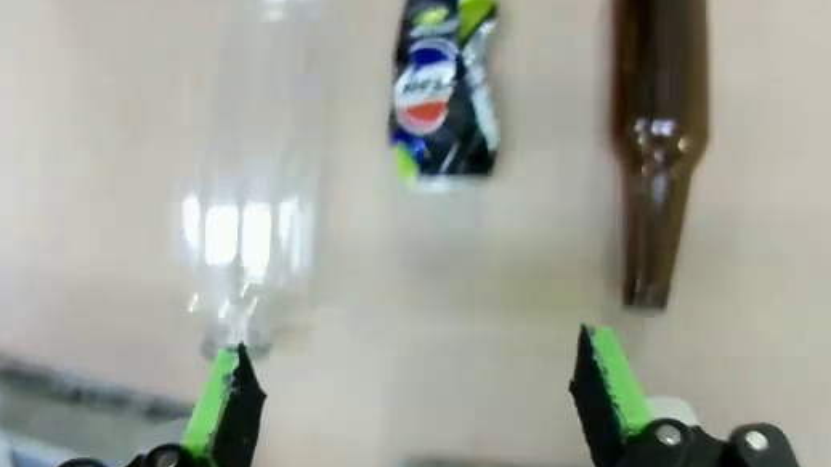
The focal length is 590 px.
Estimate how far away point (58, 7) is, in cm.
39.7
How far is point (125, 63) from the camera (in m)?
0.381
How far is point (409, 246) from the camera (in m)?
0.339
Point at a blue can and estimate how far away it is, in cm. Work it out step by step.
Location: (441, 82)
Edges: (392, 83), (488, 83)
Apparent size = 488 - 392 = 96 px
Actual size ≈ 5.0 cm
Depth = focal length * actual size / apparent size = 590 * 5.0 / 96 = 30.7 cm
